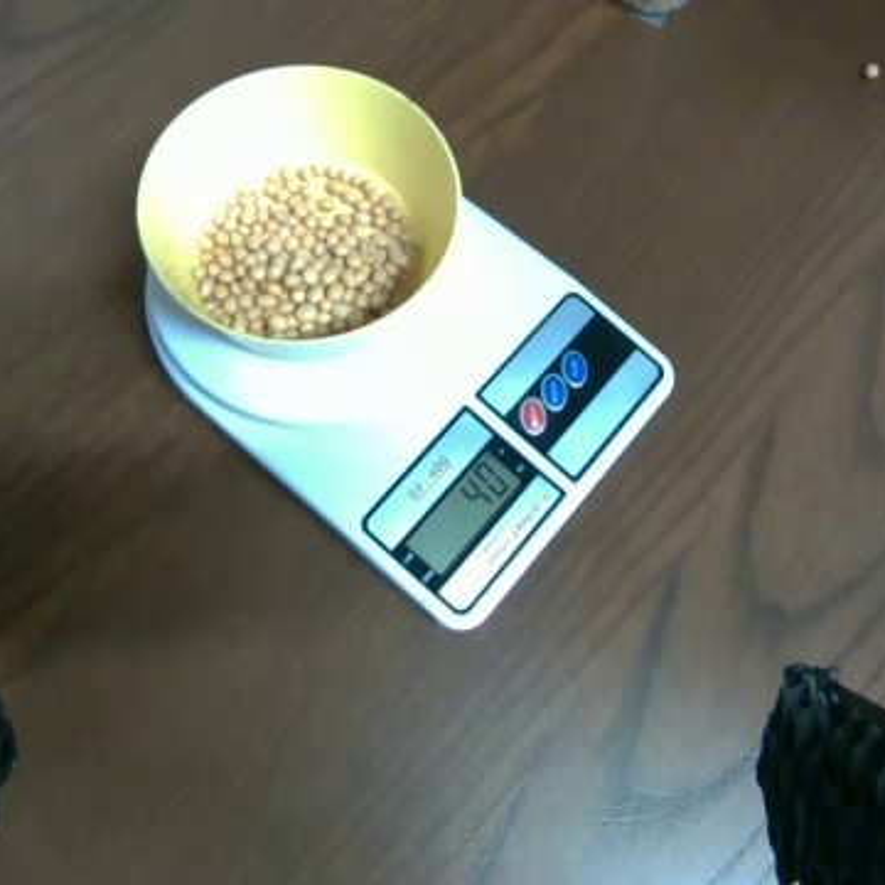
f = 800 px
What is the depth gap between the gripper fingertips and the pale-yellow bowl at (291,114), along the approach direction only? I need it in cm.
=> about 28.0cm
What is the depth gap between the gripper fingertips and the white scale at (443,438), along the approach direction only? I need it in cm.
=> about 22.6cm
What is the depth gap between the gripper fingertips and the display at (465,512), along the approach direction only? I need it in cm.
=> about 20.7cm
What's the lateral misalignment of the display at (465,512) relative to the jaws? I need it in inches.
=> right: 1.2in
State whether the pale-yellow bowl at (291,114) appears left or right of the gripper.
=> left
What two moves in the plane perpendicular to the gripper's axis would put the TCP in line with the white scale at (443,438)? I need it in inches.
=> right: 0.8in, then down: 2.8in
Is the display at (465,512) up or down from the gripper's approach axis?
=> down
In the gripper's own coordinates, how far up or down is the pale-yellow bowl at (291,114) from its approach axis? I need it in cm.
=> up: 5.0cm
